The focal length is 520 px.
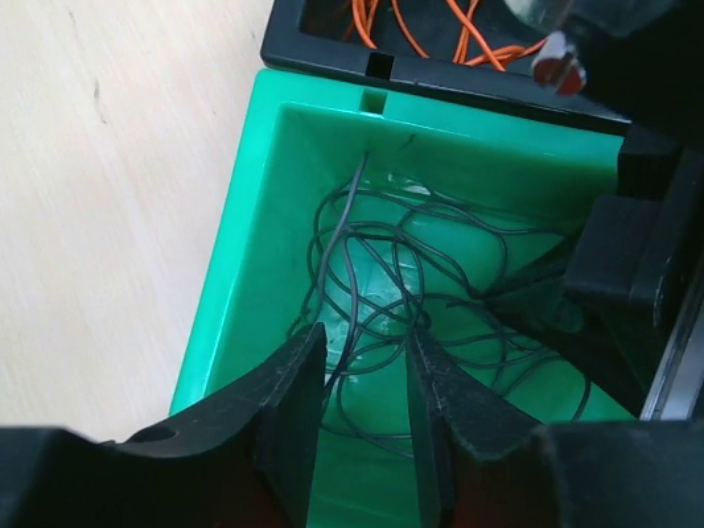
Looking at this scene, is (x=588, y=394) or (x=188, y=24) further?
(x=188, y=24)

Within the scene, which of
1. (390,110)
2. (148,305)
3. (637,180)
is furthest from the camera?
(148,305)

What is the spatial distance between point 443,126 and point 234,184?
71mm

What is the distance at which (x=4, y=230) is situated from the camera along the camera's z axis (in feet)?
0.795

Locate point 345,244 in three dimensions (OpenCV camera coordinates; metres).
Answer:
(-0.003, -0.008, 0.219)

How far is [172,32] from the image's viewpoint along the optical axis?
0.242 m

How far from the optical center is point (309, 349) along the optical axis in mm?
122

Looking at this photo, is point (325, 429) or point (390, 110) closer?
point (390, 110)

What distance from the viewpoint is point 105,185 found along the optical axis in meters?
0.238

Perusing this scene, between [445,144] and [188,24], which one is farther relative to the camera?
[188,24]

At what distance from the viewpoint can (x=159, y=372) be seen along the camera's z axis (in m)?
0.224

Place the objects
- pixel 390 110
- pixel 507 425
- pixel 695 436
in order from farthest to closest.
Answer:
pixel 390 110, pixel 507 425, pixel 695 436

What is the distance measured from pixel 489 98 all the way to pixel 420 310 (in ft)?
0.302

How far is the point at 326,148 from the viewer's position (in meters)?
0.196

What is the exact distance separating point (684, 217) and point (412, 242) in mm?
139

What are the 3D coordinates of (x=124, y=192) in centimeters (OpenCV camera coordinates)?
(-10.1, -3.2, 23.6)

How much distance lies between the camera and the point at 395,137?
6.78 inches

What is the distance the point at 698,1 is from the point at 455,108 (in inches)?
4.40

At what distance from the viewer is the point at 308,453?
0.111 meters

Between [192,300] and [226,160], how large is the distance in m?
0.063

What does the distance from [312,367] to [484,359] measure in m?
0.108

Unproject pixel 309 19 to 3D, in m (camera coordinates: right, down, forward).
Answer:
(-0.014, -0.083, 0.178)

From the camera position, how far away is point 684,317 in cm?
8.4
